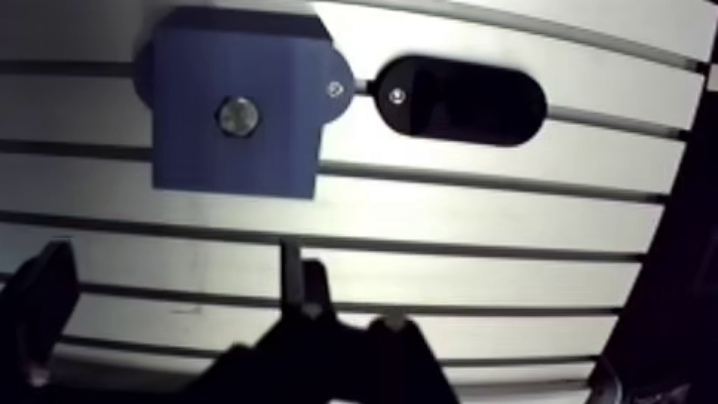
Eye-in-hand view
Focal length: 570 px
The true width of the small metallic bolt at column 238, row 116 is 1.8 cm.
